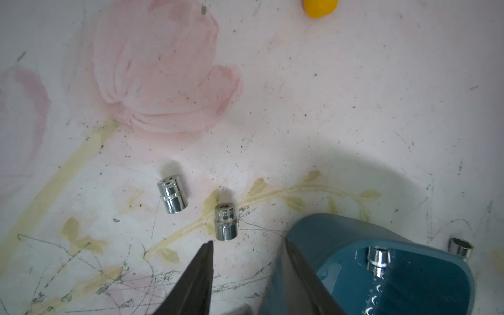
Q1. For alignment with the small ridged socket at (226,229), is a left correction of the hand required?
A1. yes

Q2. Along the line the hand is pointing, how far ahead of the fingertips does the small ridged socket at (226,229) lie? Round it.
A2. 2 in

